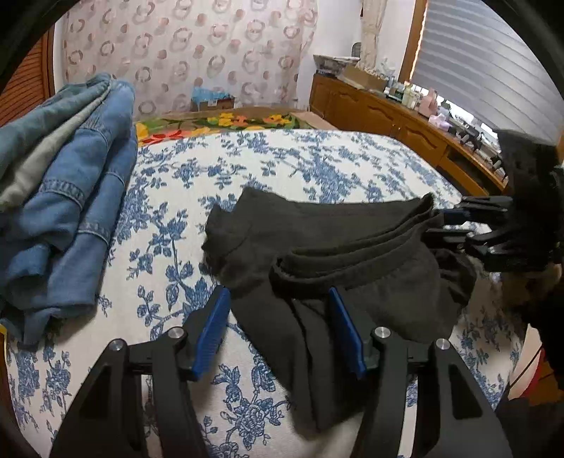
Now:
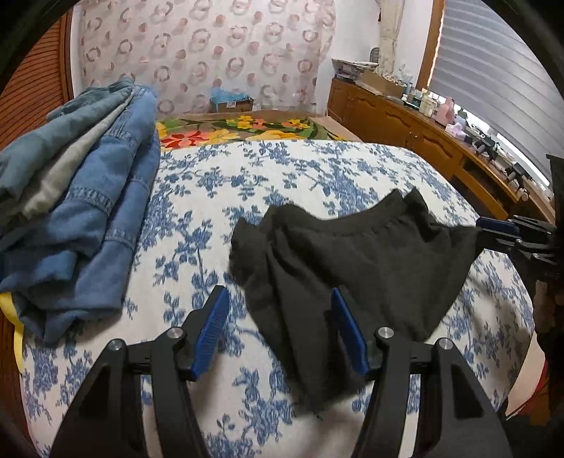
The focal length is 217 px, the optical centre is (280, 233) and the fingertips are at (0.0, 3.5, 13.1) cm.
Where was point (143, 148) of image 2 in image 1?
[119, 142]
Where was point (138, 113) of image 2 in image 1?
[113, 106]
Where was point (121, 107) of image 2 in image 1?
[97, 101]
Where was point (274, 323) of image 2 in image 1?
[254, 316]
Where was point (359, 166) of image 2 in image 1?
[340, 153]
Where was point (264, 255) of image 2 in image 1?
[241, 243]
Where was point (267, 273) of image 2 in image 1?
[244, 262]
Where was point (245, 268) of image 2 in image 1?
[220, 258]
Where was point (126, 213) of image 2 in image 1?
[100, 206]
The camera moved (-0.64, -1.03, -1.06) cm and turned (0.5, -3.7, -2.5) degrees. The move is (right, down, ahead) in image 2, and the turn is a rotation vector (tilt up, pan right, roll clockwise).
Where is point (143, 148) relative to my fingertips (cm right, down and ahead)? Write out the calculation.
Same point in image 1: (119, 142)
Lens distortion: too large to triangulate
Depth by eye ≈ 21.0 cm
Right of the camera ≈ -16.7 cm
Down from the camera ≈ -10.4 cm
From the fingertips = (right, down, depth) - fingertips = (-16.7, -10.4, 21.0) - (0.0, 3.5, 13.1) = (-16.7, -13.9, 7.9) cm
Between the fingers? no
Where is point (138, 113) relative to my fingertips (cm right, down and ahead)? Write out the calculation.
Same point in image 1: (113, 106)
Lens distortion: too large to triangulate
Depth by eye ≈ 17.2 cm
Right of the camera ≈ -15.7 cm
Down from the camera ≈ -13.3 cm
From the fingertips = (right, down, depth) - fingertips = (-15.7, -13.3, 17.2) - (0.0, 3.5, 13.1) = (-15.7, -16.8, 4.1) cm
Between the fingers? no
